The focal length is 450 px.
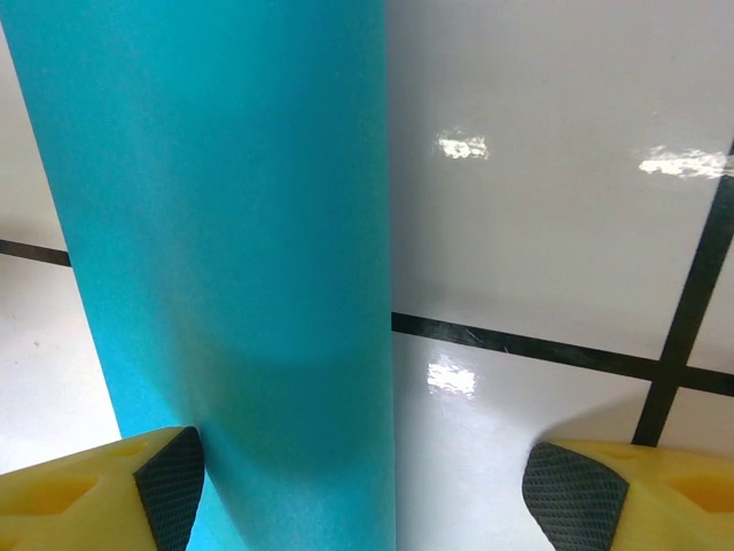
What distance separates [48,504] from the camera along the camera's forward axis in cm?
7.1

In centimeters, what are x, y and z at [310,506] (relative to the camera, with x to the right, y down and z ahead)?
(-1.0, 4.2, 8.4)

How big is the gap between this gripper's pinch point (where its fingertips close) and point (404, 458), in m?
0.006

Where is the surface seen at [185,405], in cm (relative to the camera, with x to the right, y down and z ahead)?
(-3.7, 2.5, 9.1)

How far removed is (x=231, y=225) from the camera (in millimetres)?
65

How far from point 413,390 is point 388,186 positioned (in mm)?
39

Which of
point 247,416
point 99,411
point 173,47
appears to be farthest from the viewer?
point 99,411

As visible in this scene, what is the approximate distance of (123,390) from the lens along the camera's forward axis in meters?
0.110

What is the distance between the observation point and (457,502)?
0.093 metres

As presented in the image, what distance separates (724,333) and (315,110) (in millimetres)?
66

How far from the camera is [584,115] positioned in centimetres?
6.0

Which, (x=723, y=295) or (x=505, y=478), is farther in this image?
(x=505, y=478)

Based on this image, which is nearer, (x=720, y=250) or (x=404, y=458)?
(x=720, y=250)

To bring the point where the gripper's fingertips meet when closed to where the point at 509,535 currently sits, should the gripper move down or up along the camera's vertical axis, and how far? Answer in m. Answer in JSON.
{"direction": "down", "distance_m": 0.018}

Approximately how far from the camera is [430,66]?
0.210 ft

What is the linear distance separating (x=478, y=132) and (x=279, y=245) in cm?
3.3

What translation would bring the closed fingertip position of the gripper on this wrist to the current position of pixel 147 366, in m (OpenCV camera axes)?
(-0.049, -0.016, 0.004)

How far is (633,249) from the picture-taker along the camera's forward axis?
0.212ft

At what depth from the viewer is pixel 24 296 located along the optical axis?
0.369 feet

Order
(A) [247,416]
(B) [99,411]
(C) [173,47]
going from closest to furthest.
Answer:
1. (C) [173,47]
2. (A) [247,416]
3. (B) [99,411]

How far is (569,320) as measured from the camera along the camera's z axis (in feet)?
0.235

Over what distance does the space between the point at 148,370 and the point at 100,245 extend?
0.028 m

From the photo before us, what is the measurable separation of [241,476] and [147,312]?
37mm

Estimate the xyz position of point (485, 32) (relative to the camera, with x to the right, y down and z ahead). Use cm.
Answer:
(1.6, -3.3, 6.0)

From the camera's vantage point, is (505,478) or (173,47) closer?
(173,47)

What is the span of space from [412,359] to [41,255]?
8.9 cm

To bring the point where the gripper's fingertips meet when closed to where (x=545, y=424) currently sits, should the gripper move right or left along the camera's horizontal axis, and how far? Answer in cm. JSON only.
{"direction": "right", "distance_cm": 3.0}
